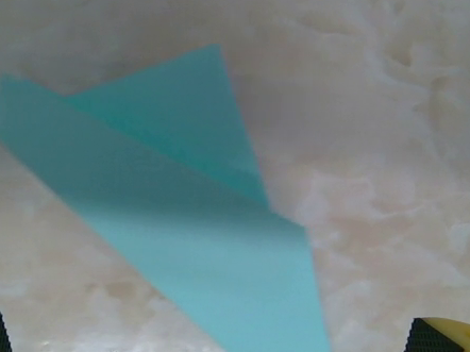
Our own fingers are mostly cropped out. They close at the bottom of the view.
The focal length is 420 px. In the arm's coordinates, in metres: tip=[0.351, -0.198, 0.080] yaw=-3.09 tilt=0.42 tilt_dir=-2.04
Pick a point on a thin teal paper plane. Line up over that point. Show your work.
Thin teal paper plane: pixel (145, 152)
Going straight down, the gripper lands at: (167, 256)
Gap right in the picture ≈ -0.008 m
Gap up in the picture ≈ 0.039 m
Picture right, in the arm's axes = (cos(yaw), sin(yaw)) = (cos(-3.09), sin(-3.09)) = (-0.999, -0.052)
Picture up, in the arm's axes = (-sin(yaw), cos(yaw)) = (0.052, -0.999)
Move = gap right * picture right + gap up * picture up = -0.008 * (-0.999, -0.052) + 0.039 * (0.052, -0.999) = (0.010, -0.039) m
Goal = tip + move = (0.351, -0.198) + (0.010, -0.039) = (0.361, -0.237) m
Length of the move = sqrt(0.010^2 + (-0.039)^2) = 0.040 m
Lined up already (within 0.02 m)? 0.040 >= 0.02, so no
